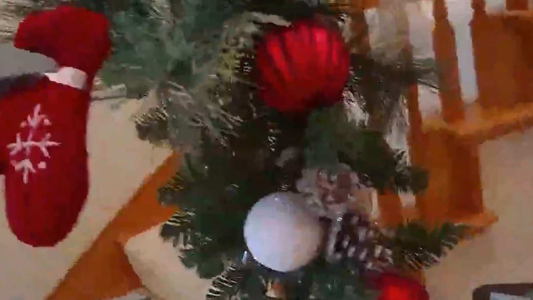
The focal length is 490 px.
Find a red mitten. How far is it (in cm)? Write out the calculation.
Location: (30, 140)
Edges: (15, 236), (52, 9)
Apparent size = √((52 − 15)² + (236 − 9)²) = 230 px
Real size ≈ 12.1 cm
Distance from the camera = focal length × real size / apparent size = 490 × 12.1 / 230 = 25.8 cm
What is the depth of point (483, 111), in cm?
101.5
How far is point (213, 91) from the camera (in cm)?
31.9
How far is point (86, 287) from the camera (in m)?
1.72
